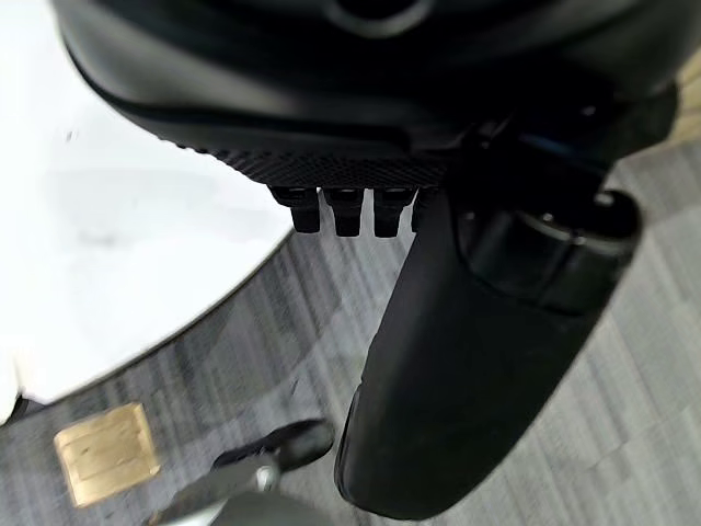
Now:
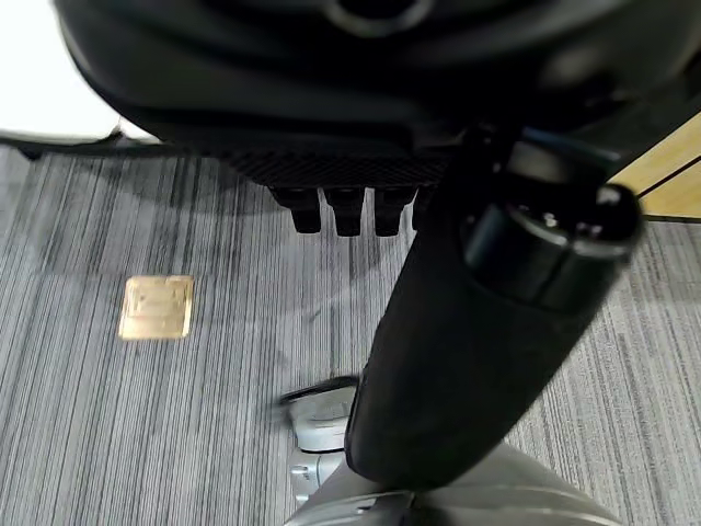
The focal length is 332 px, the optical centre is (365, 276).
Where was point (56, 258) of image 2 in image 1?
out of view
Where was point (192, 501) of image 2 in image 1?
out of view
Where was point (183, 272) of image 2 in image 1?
[123, 399]
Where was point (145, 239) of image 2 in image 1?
hidden
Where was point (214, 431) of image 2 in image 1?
out of view
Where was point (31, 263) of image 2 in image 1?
out of view
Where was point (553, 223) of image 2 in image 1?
on the gripper
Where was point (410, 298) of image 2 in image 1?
on the gripper
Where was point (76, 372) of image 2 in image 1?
out of view
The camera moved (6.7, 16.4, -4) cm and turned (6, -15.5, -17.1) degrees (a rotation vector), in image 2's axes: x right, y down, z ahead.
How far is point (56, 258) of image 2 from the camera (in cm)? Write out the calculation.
In image 1: out of view, so can't triangulate
Estimated depth ≈ 62.9 cm
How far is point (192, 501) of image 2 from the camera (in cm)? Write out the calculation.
In image 1: out of view, so can't triangulate
Estimated depth ≈ 54.3 cm
